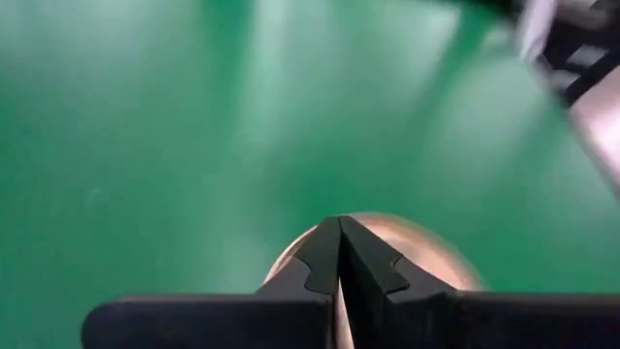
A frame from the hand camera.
How far is the spot at pixel 325,120 from where the picture was taken?
Answer: approx. 0.22 metres
Relative to the camera, is the spot at pixel 293,115 nearer than the spot at pixel 489,21?
Answer: yes
What's the front-to-back distance from the spot at pixel 522,276 to the spot at pixel 539,127, relative to the camera?
Answer: approx. 0.10 metres
Depth of the spot at pixel 306,81 from the viewer?
Answer: approx. 0.24 metres
Is the spot at pixel 64,42 less than 0.42 metres away from where the picture was taken?
Answer: yes
